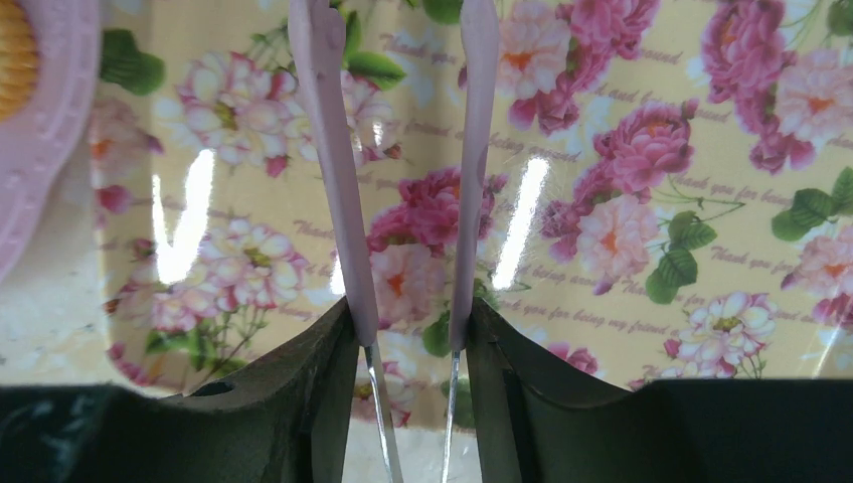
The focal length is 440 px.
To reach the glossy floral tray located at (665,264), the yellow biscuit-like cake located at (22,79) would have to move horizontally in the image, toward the right.
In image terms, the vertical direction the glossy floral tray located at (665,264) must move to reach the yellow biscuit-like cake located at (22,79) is up.
